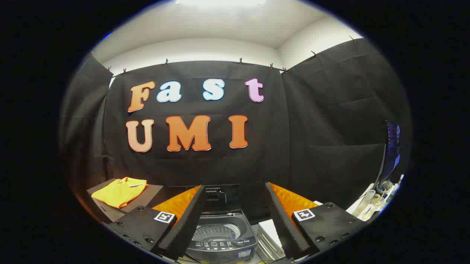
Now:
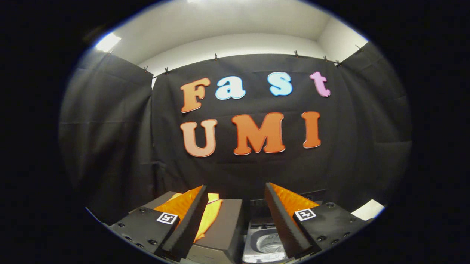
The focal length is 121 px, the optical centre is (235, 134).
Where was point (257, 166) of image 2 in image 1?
[187, 162]
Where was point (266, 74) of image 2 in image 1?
[203, 80]
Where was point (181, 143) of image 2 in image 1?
[126, 139]
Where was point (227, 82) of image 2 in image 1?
[168, 87]
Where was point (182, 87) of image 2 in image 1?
[132, 89]
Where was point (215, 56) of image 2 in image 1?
[166, 61]
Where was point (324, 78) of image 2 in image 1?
[260, 85]
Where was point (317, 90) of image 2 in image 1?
[250, 95]
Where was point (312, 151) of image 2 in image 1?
[239, 150]
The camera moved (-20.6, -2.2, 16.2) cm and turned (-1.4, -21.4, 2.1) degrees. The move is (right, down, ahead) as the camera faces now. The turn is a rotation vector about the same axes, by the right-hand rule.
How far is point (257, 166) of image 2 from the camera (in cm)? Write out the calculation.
Match in image 1: (187, 162)
Lens distortion: too large to triangulate
Estimated depth ≈ 84.4 cm
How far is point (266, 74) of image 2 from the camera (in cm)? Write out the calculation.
Match in image 1: (203, 80)
Lens distortion: too large to triangulate
Estimated depth ≈ 89.4 cm
